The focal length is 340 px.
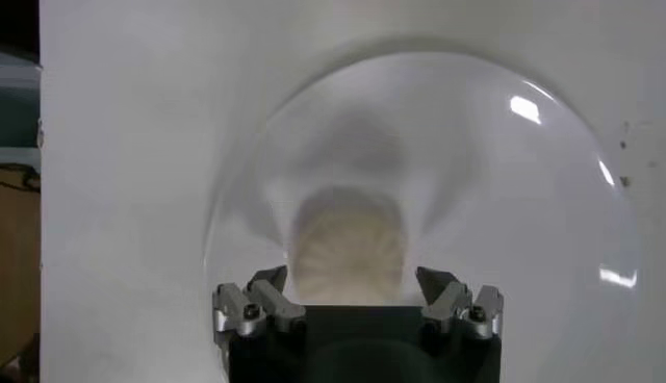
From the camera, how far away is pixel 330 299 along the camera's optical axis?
264 mm

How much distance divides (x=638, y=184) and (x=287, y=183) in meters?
0.286

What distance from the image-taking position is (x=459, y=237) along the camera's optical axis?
263 millimetres

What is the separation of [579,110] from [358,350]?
26.5 cm

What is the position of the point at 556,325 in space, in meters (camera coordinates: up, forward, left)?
(-0.107, 0.272, -0.177)

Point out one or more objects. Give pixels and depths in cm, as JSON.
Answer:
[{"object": "white plate", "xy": [500, 177], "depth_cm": 26.0}]

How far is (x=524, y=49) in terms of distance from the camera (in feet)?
0.869

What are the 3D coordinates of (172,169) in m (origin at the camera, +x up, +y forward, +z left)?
(0.017, 0.246, 0.119)

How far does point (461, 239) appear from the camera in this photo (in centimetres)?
26.3

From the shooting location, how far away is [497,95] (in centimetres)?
24.2

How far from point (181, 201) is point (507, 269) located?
25.4 cm

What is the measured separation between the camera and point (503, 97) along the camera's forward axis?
0.796 feet

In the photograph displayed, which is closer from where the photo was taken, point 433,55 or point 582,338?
point 433,55

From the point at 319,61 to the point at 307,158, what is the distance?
0.074m

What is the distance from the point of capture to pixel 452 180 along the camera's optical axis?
0.258 m

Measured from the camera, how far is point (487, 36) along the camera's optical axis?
262mm

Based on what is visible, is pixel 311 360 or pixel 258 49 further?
pixel 258 49
